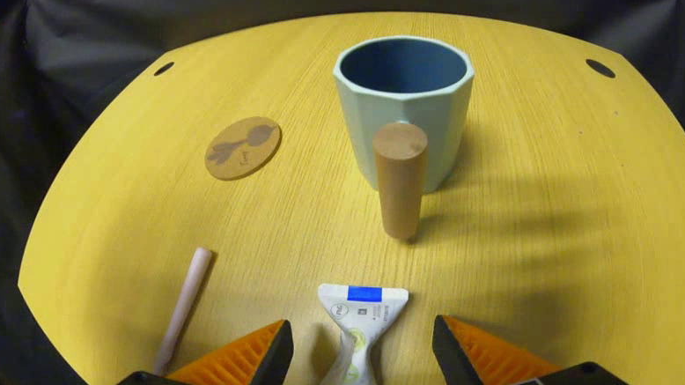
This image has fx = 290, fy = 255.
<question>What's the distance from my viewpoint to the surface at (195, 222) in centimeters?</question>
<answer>23.1</answer>
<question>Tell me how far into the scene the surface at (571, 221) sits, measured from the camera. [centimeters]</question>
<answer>16.3</answer>
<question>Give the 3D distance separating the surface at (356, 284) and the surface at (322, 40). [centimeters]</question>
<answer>40.3</answer>
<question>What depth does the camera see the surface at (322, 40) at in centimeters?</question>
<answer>38.5</answer>
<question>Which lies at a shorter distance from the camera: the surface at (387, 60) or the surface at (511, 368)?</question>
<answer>surface at (511, 368)</answer>
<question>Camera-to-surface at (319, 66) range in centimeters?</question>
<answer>33.4</answer>
